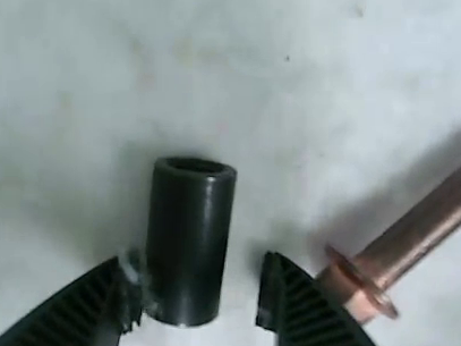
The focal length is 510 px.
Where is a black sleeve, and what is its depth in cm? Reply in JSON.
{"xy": [189, 238], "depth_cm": 11.0}
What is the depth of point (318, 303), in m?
0.10
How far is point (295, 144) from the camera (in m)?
0.11
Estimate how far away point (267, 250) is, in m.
0.12
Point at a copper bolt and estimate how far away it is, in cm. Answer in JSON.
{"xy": [437, 217], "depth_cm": 10.9}
